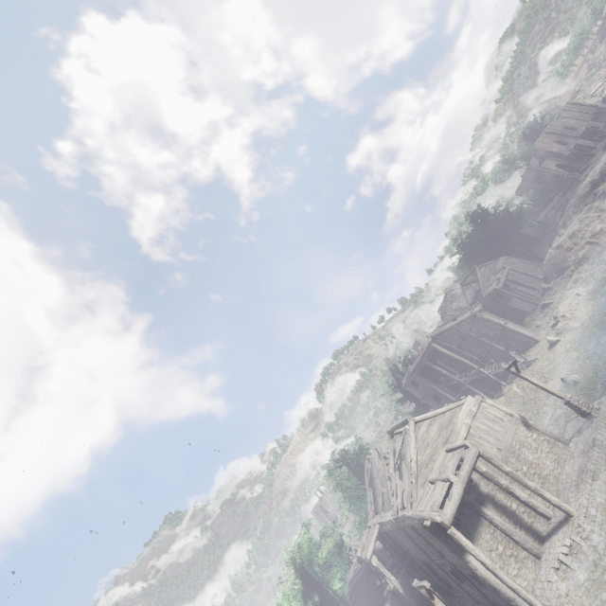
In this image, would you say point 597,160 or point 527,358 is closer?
point 527,358

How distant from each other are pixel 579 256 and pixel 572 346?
14.3 meters

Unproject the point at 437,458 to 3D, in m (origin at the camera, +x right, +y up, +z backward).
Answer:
(8.50, -9.82, -19.09)

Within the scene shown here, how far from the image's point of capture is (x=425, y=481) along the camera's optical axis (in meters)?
18.3

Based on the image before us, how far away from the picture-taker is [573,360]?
25172mm

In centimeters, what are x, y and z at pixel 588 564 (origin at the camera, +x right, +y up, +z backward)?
(1301, -1193, -1381)

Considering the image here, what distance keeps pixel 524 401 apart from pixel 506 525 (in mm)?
15402

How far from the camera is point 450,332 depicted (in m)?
36.3

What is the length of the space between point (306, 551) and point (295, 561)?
1.38 meters

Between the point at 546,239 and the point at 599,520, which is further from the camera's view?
the point at 546,239

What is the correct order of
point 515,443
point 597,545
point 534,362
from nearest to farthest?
point 597,545, point 515,443, point 534,362

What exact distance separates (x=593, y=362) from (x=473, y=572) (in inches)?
695

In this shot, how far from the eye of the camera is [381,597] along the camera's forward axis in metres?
34.7

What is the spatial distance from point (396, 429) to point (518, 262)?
3647 cm

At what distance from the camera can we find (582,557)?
14000 millimetres

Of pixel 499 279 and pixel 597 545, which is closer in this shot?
pixel 597 545

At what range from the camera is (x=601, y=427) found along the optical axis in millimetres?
17109

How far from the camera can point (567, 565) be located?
556 inches

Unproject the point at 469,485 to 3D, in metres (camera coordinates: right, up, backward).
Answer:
(13.41, -14.71, -24.45)

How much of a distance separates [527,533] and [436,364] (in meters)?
22.1

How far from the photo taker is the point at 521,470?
60.5 feet

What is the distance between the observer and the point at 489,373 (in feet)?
107

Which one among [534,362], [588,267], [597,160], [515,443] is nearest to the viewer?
[515,443]
